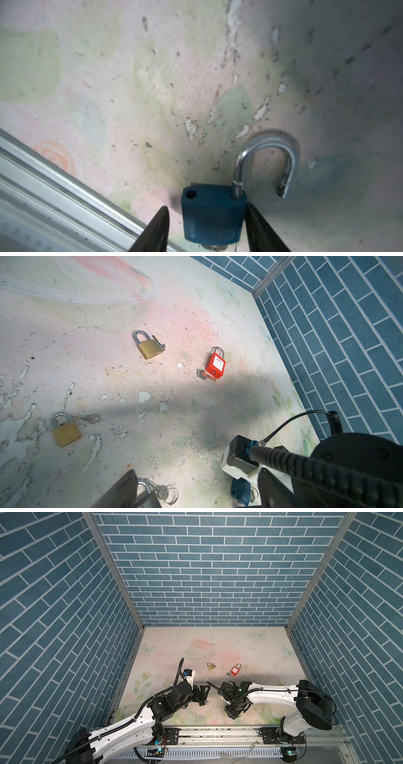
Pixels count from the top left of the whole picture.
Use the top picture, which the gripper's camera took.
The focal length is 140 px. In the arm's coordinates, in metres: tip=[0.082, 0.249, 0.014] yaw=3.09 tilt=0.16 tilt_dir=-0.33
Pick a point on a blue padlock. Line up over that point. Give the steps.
Blue padlock: at (212, 217)
Where the gripper would land: (203, 212)
Gap right in the image ≈ 0.007 m
Gap up in the image ≈ 0.008 m (measured in the arm's xy plane; from this camera angle, the point appears below the landing spot)
Image right, in the arm's axes = (cos(yaw), sin(yaw)) = (cos(3.09), sin(3.09)) = (-0.999, 0.052)
Image up, in the arm's axes = (-sin(yaw), cos(yaw)) = (-0.052, -0.999)
Move = gap right · image right + gap up · image up = 0.007 · (-0.999, 0.052) + 0.008 · (-0.052, -0.999) = (-0.007, -0.008) m
Goal = tip + move = (0.082, 0.249) + (-0.007, -0.008) = (0.075, 0.241) m
Distance to move = √((-0.007)² + (-0.008)²) = 0.011 m
Lined up before moving (within 0.02 m)? 0.011 < 0.02, so yes
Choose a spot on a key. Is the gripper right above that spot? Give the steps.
Key: at (212, 244)
Where the gripper would land: (203, 212)
Gap right in the image ≈ 0.008 m
Gap up in the image ≈ -0.013 m
Image right, in the arm's axes = (cos(yaw), sin(yaw)) = (cos(3.09), sin(3.09)) = (-0.999, 0.052)
Image up, in the arm's axes = (-sin(yaw), cos(yaw)) = (-0.052, -0.999)
Move = gap right · image right + gap up · image up = 0.008 · (-0.999, 0.052) + (-0.013) · (-0.052, -0.999) = (-0.007, 0.013) m
Goal = tip + move = (0.082, 0.249) + (-0.007, 0.013) = (0.075, 0.262) m
Distance to move = √((-0.007)² + 0.013²) = 0.015 m
Lined up (within 0.02 m)? 0.015 < 0.02, so yes
